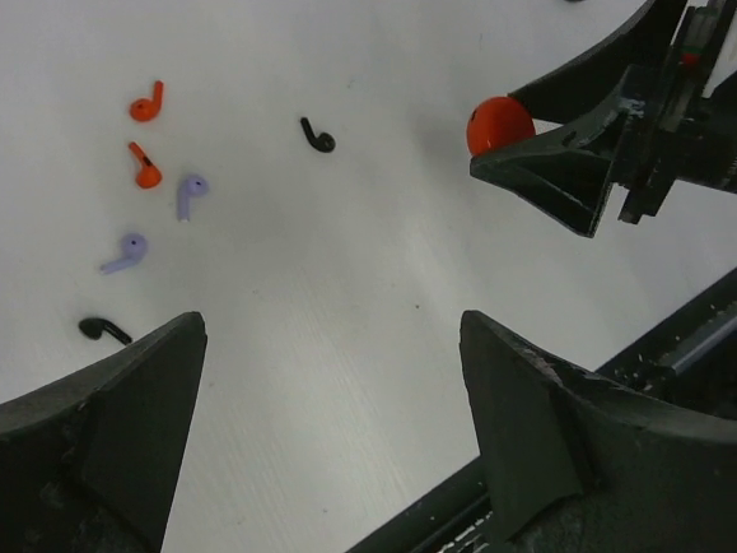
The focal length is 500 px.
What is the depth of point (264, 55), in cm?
36.4
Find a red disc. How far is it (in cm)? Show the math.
Location: (500, 122)
Endpoints: (466, 133), (527, 112)
Apparent size = √((527 − 466)² + (133 − 112)²) = 65 px
Actual size ≈ 4.0 cm
Distance = focal length × actual size ÷ apparent size = 500 × 4.0 ÷ 65 = 30.8 cm
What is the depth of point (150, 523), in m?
0.104
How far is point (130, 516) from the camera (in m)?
0.094
